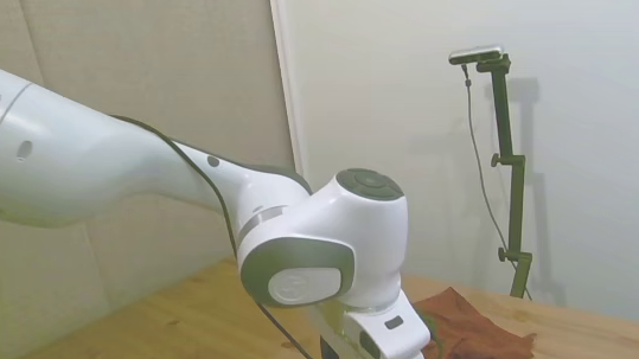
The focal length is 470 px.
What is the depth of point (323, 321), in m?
0.598
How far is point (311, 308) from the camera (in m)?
0.618
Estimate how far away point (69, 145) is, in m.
0.346
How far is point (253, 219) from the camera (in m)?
0.465
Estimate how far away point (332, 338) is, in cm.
58.7
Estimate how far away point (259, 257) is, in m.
0.428
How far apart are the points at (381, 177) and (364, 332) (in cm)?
16.2
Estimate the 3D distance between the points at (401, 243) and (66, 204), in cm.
29.8
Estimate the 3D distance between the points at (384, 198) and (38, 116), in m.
0.289
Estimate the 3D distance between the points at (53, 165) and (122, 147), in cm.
6.1
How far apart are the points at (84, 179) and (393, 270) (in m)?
0.294
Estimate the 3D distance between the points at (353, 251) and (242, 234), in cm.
11.3
